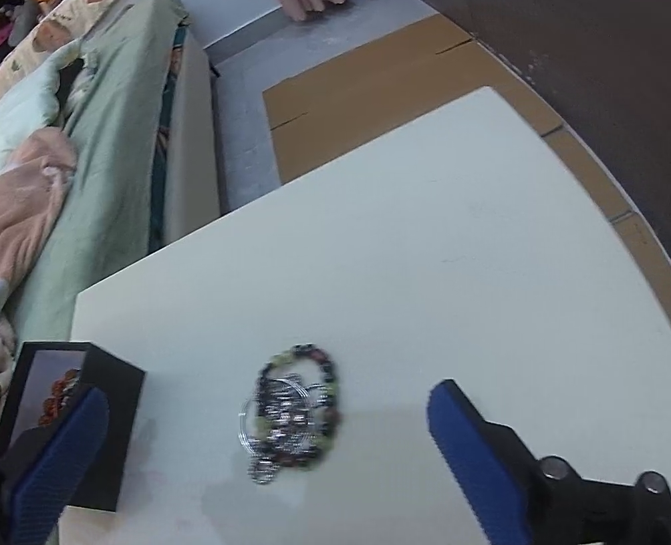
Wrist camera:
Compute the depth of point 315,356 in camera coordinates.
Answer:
243 mm.
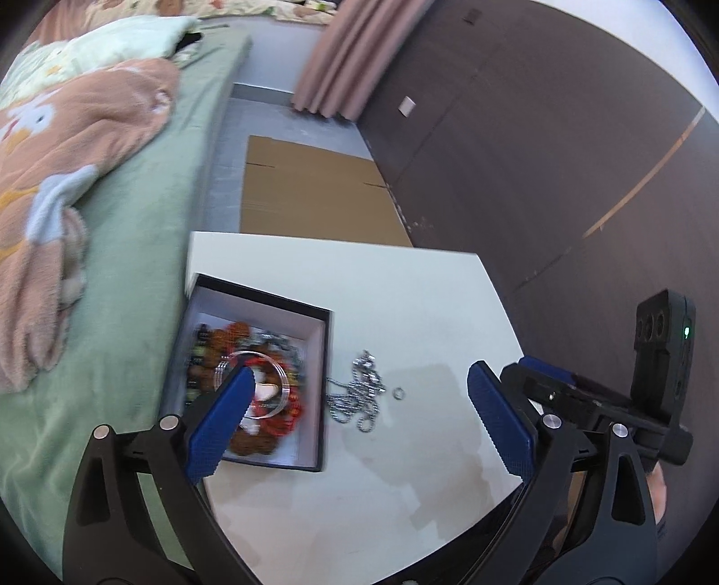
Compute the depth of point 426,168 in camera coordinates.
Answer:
1075 mm.
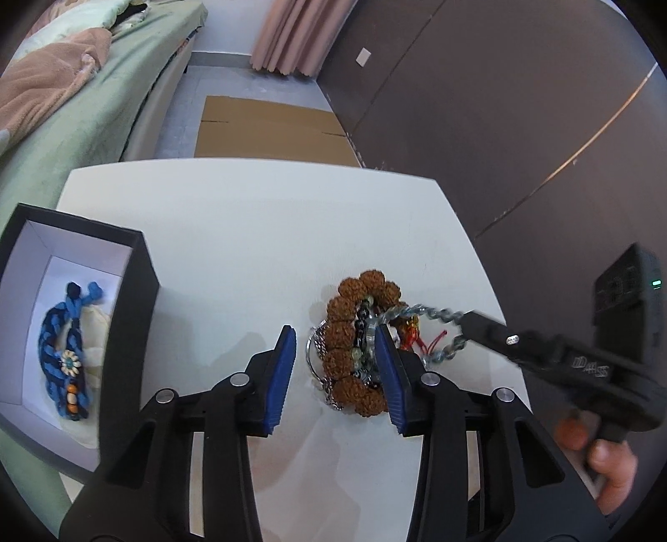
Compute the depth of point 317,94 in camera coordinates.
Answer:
1291 mm.
